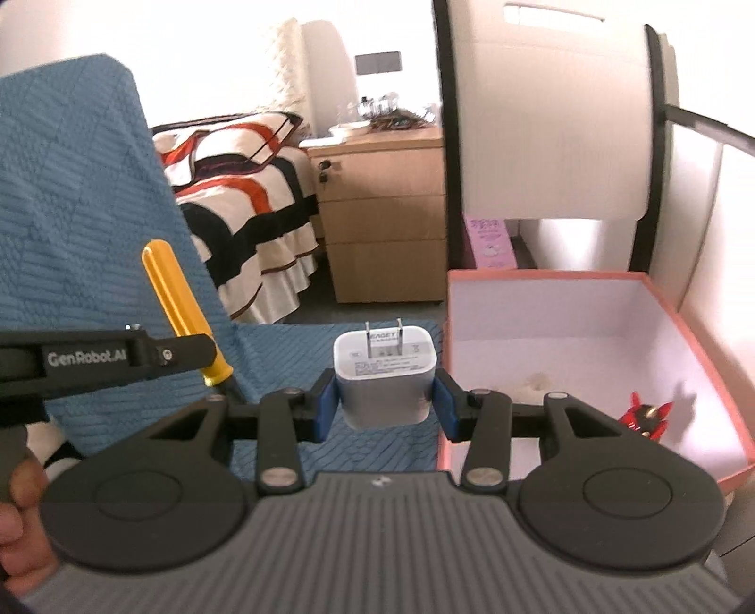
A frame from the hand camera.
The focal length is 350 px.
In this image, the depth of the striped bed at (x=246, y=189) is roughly 80.4 centimetres.
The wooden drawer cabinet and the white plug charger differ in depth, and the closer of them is the white plug charger.
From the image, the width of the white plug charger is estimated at 3.4 centimetres.
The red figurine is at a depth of 26.8 centimetres.
